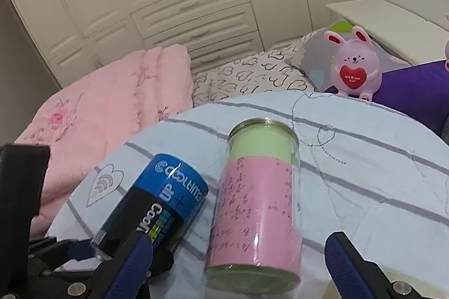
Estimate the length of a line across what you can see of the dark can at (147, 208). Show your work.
True size ~ 5.9 cm
Endpoints: (126, 193), (183, 234)
Size in pixels = sqrt((183 - 126)**2 + (234 - 193)**2) = 70 px
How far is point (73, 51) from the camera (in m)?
1.563
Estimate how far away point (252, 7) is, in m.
1.567
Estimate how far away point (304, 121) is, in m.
0.299
